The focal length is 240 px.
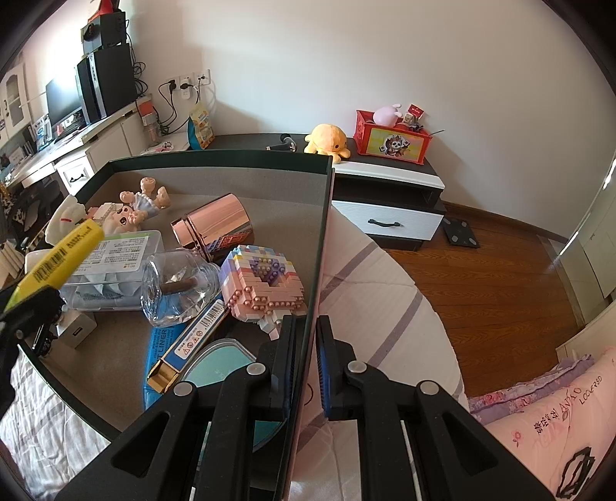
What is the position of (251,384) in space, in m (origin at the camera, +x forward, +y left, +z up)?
(0.070, 0.017, -0.040)

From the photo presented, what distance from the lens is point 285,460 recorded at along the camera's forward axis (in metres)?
0.07

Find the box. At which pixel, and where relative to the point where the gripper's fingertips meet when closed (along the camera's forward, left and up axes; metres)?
(216,158), offset (0.075, 0.086, 0.139)

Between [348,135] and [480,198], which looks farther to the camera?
[480,198]

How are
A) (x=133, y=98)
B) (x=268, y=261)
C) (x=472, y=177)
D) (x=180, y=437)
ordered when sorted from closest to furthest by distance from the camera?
1. (x=180, y=437)
2. (x=268, y=261)
3. (x=133, y=98)
4. (x=472, y=177)

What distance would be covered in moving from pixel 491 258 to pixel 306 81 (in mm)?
1491

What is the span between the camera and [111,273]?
12.6 centimetres

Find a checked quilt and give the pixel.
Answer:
[46, 416]

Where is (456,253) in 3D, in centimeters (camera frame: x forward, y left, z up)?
(117.9, -88.7, 6.0)

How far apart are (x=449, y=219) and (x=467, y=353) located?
899 millimetres

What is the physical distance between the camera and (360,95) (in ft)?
3.01

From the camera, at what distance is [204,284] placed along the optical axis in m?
0.13

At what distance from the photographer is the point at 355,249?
19.9cm

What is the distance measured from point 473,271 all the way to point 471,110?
3.044 feet

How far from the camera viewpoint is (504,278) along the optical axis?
43.07 inches

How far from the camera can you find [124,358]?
12.7 cm

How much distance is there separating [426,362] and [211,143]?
1.24 meters

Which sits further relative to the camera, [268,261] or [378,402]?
[268,261]

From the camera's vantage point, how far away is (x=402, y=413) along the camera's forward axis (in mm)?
63
